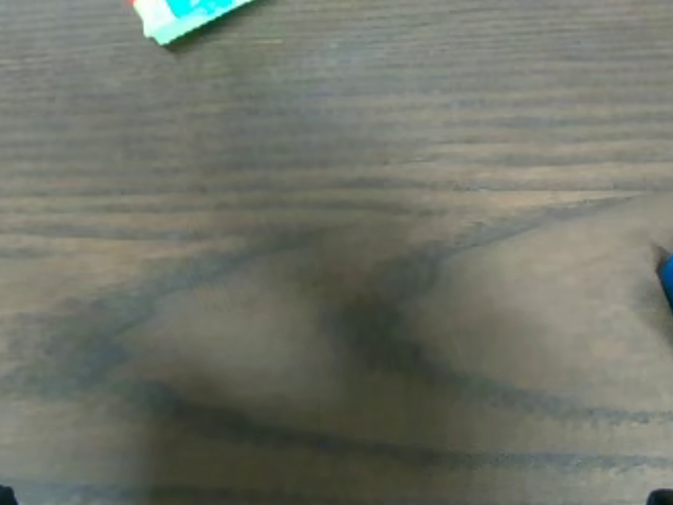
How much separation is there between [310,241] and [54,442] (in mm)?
99

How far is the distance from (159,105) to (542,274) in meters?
0.144

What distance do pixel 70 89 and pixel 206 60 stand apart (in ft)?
0.163

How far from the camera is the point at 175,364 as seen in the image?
7.93 inches

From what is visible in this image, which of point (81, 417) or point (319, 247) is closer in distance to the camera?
point (81, 417)

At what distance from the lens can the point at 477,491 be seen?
0.616 ft

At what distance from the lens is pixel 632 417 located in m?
0.196

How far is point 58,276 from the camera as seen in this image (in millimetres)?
212

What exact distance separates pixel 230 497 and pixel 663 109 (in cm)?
19.6

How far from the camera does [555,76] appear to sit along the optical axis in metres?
0.244

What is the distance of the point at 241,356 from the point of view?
0.203 meters

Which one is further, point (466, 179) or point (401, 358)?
point (466, 179)

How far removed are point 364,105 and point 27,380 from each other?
0.143 m

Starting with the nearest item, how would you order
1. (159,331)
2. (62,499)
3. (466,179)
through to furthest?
(62,499)
(159,331)
(466,179)

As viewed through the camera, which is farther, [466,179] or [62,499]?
[466,179]

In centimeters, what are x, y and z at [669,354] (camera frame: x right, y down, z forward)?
(10.2, 3.1, 20.4)

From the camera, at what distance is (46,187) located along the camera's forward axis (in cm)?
22.5

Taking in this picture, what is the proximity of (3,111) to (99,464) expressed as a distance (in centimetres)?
13.1

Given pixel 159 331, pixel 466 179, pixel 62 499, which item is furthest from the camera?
pixel 466 179

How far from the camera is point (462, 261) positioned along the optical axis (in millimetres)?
215

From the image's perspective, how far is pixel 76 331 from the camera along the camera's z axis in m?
0.205

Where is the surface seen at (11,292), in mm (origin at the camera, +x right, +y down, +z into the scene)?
(-104, 13, 210)

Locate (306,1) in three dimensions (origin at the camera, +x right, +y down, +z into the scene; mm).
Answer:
(-12, -95, 257)
